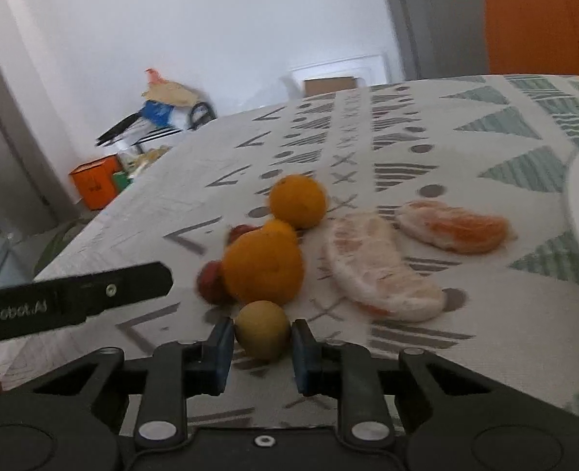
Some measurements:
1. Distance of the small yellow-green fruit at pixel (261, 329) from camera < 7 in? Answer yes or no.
Yes
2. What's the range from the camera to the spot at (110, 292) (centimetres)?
About 14.1 cm
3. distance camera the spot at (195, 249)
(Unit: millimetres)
About 259 mm
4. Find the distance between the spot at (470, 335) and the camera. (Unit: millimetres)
About 145 mm
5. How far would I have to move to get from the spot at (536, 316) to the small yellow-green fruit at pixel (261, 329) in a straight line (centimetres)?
About 12.6 cm
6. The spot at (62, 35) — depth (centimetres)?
About 170.7 cm
